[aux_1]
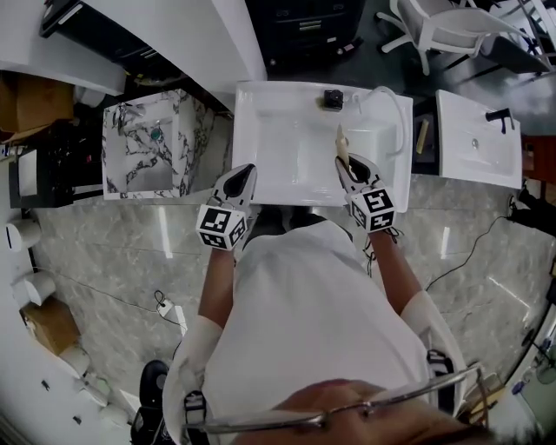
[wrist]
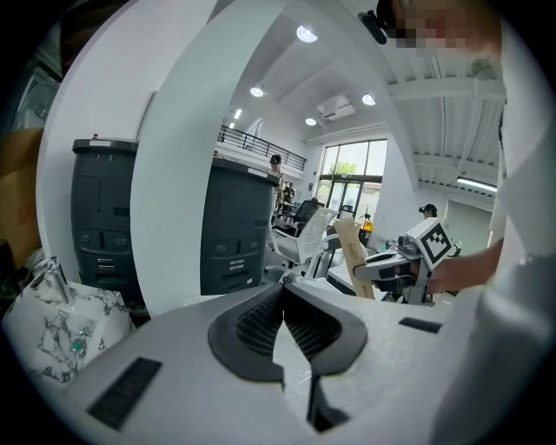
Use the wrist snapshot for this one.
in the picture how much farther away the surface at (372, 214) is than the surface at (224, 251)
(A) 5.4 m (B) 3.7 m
B
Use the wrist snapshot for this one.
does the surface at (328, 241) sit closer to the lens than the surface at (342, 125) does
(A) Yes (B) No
A
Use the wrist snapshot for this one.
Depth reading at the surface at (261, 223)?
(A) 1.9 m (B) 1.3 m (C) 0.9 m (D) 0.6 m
C
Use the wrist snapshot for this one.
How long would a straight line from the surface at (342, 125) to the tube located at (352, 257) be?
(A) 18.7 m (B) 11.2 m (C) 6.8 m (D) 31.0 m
C
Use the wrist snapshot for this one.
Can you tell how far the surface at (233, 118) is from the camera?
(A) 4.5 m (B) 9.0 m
A
